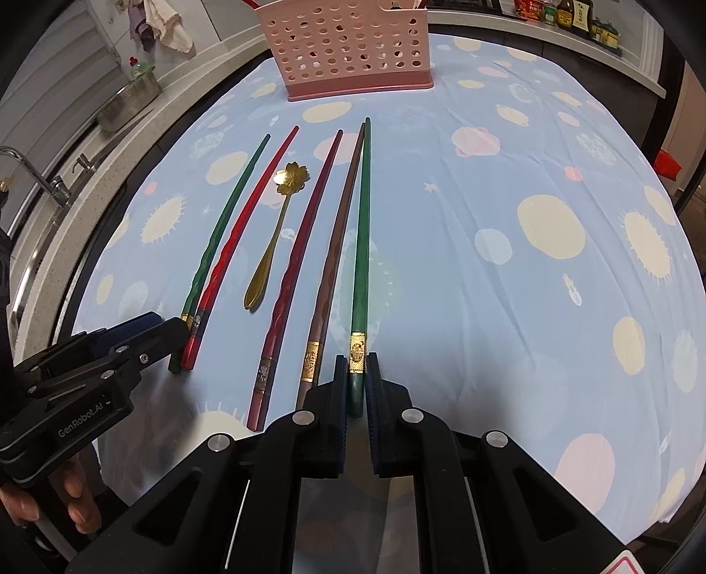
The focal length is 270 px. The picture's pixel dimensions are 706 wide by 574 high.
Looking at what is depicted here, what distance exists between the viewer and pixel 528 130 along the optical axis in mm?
180

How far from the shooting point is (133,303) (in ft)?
0.592

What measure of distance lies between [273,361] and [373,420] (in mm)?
71

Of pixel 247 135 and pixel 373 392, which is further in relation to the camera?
pixel 247 135

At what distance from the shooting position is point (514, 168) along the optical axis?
0.531 ft

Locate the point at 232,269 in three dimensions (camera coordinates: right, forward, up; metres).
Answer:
(-0.081, 0.168, 0.018)

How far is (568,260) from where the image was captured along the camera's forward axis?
4.94 inches

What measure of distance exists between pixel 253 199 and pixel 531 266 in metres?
0.199

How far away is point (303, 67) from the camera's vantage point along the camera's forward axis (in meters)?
0.234

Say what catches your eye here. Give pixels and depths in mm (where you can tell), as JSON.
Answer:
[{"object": "brown chopstick", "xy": [338, 247], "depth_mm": 158}, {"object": "tap", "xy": [31, 172]}, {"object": "steel bowl", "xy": [128, 103]}, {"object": "maroon chopstick", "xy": [299, 261], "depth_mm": 159}]

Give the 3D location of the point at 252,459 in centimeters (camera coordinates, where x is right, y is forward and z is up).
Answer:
(-3.0, 6.5, -4.7)

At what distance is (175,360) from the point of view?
0.470ft

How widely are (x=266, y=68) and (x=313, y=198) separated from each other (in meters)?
0.489

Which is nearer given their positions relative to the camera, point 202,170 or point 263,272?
point 263,272

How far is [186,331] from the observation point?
0.141 metres

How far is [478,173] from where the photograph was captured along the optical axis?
164 millimetres

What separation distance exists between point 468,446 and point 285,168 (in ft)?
0.735

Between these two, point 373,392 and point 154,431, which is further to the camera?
point 154,431
